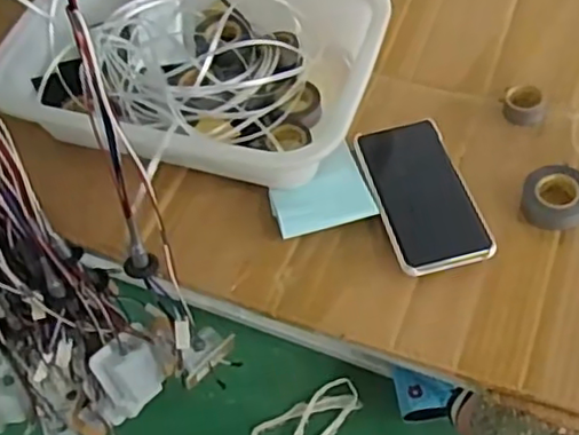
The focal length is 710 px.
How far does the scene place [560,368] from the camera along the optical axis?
513 mm

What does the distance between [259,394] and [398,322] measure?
62.9cm

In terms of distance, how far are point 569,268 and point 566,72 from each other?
0.22 metres

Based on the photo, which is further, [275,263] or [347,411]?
[347,411]

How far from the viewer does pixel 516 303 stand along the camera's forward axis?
549 millimetres

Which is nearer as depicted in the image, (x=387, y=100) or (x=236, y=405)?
(x=387, y=100)

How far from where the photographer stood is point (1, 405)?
797 mm

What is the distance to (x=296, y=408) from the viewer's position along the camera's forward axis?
1139mm

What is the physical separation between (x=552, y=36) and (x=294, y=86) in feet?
0.88

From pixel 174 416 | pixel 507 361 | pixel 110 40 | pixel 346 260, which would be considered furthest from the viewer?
pixel 174 416

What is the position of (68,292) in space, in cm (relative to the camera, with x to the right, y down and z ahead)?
(-20.0, 6.8, 65.2)

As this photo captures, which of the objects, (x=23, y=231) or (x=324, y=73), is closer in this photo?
(x=23, y=231)

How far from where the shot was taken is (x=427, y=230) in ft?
2.16

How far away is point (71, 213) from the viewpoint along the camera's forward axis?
2.031 feet

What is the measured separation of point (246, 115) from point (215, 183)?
0.07m

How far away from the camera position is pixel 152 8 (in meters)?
0.68

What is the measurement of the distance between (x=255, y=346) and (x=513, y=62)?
0.66 m

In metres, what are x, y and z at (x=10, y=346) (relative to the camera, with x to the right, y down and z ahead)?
(-0.265, 0.123, 0.686)

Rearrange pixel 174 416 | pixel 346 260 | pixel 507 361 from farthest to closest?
pixel 174 416, pixel 346 260, pixel 507 361

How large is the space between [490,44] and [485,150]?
134 mm

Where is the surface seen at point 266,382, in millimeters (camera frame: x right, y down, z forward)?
(-38, 267, 1147)

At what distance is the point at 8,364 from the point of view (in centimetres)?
70.9

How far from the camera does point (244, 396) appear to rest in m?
1.14
